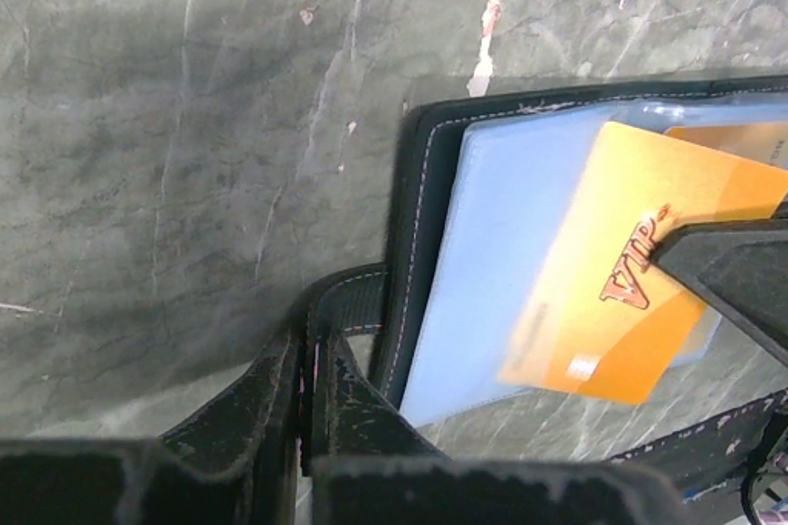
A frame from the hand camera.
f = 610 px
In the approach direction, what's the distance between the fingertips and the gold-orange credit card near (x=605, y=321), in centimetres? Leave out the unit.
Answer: 2.4
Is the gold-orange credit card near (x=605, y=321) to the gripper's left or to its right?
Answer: right
